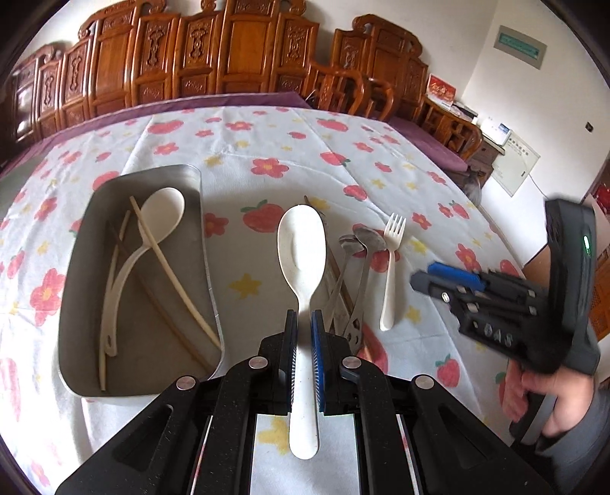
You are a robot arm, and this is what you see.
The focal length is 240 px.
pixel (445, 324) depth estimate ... 9 inches.
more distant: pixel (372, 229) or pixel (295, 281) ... Pixel (372, 229).
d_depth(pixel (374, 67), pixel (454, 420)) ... 37 inches.
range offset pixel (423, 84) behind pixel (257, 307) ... 36 inches.
